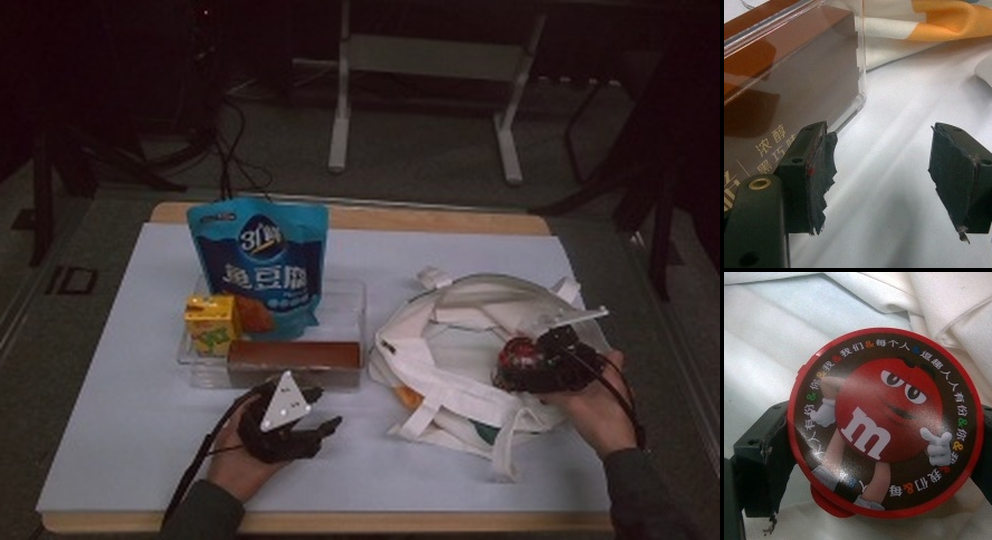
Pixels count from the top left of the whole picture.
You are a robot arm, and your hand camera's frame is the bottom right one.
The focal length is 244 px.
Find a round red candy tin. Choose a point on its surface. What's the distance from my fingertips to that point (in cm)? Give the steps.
Where the fingertips would meet: at (873, 420), depth ≈ 11.2 cm
Round red candy tin: at (886, 419), depth ≈ 8.2 cm
Forward = object depth − fingertip depth = 8.2 − 11.2 = -3.0 cm
Right of the fingertips ≈ 0.2 cm
Down from the fingertips ≈ -0.2 cm
Straight-line distance = √(forward² + right² + down²) = √((-3.0)² + 0.2² + (-0.2)²) = 3.0 cm
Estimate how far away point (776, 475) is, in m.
0.075
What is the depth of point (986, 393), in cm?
13.6
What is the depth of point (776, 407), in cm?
9.3
